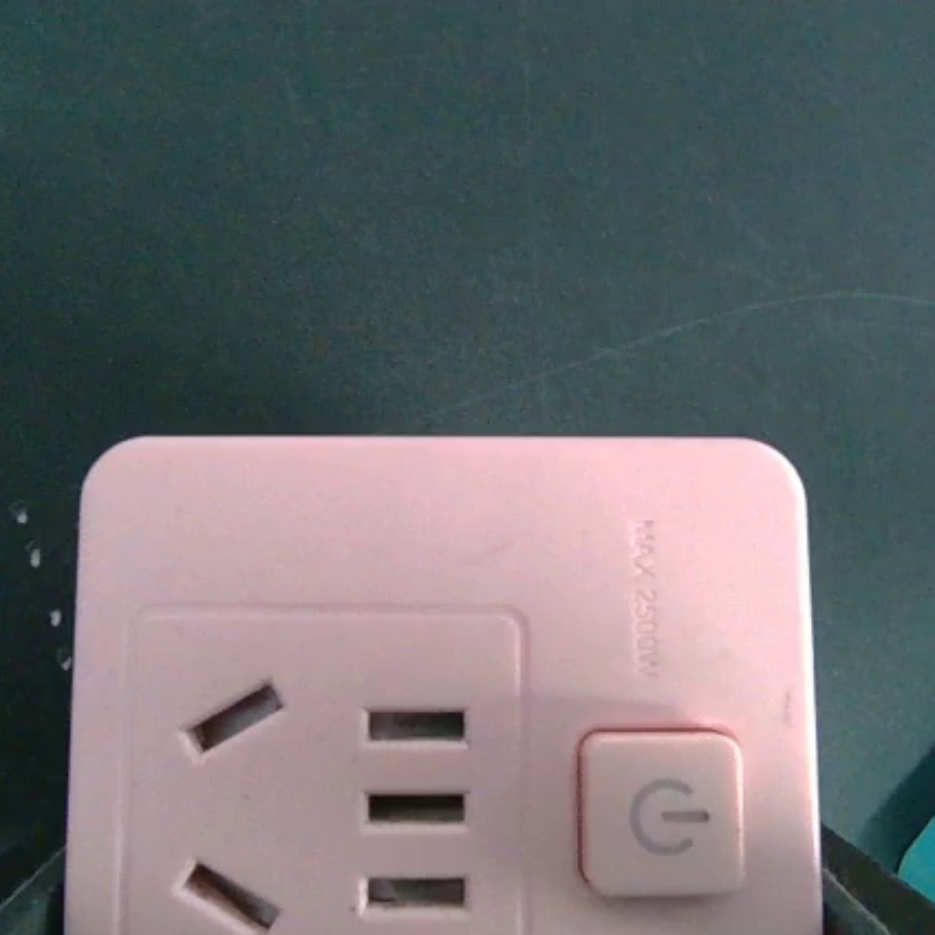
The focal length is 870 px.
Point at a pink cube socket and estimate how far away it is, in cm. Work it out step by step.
Pixel: (393, 664)
Edges: (71, 747), (814, 747)
Span in pixels = 814 - 71 = 743 px
Real span ≈ 6.4 cm
Depth = focal length × real span / span in pixels = 870 × 6.4 / 743 = 7.5 cm
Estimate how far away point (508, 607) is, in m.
0.076
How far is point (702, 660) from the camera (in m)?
0.076
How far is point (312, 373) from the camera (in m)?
0.139
